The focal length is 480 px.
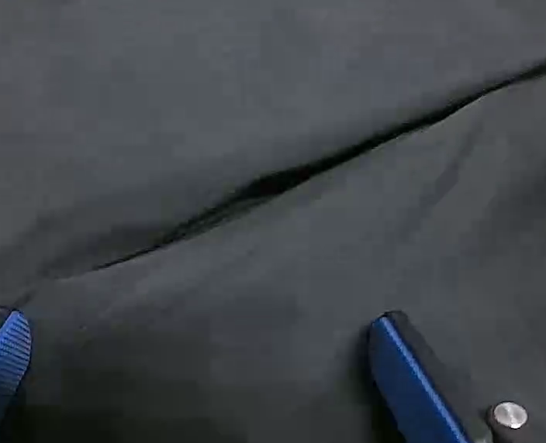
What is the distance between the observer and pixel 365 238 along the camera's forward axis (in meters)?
0.146

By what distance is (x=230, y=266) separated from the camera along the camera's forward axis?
0.441 feet

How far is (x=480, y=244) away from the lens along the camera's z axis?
155mm

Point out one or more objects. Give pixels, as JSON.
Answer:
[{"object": "black pants", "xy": [180, 70]}]

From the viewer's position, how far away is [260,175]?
15.2 centimetres

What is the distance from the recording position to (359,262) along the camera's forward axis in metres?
0.142

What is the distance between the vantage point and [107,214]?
5.44 inches

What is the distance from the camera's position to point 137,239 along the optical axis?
14.0 cm
